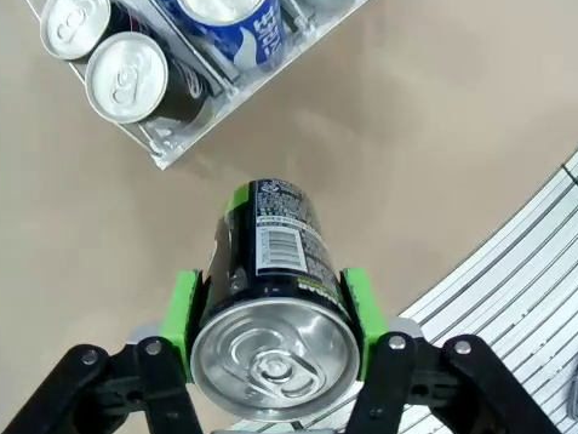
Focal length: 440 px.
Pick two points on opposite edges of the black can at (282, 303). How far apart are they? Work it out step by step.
Real span ≈ 4.7 cm
Endpoints: (208, 286), (362, 321)
Span in the image = √((362 − 208)² + (321 − 286)²) = 158 px
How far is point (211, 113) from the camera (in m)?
0.352
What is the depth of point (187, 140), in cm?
35.0
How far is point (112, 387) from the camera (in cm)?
9.3
